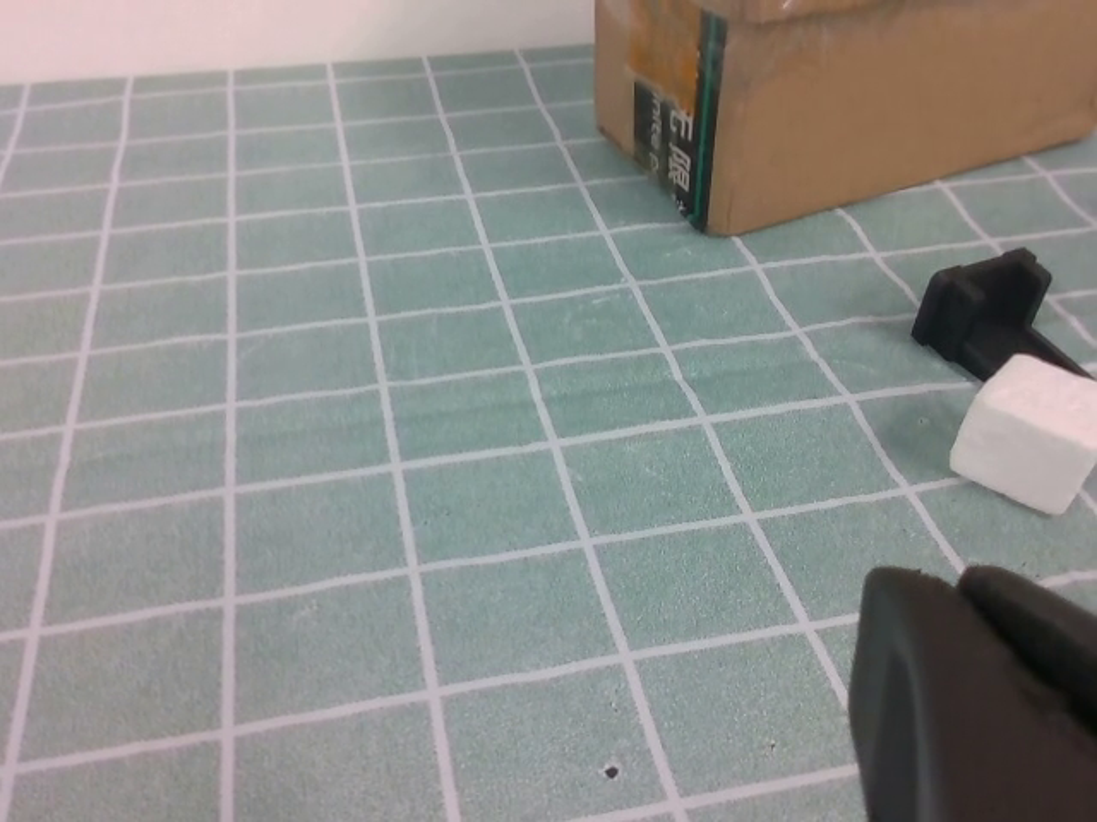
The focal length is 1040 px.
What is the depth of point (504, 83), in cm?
51.3
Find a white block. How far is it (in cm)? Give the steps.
Position in the image: (1025, 440)
Endpoints: (1008, 496), (1059, 369)
Size in the image = sqrt((1059 - 1008)^2 + (496 - 369)^2) = 137 px
Actual size: about 3.9 cm
Depth = focal length * actual size / size in the image = 1040 * 3.9 / 137 = 29.6 cm
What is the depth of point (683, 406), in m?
0.333
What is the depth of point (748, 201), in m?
0.397
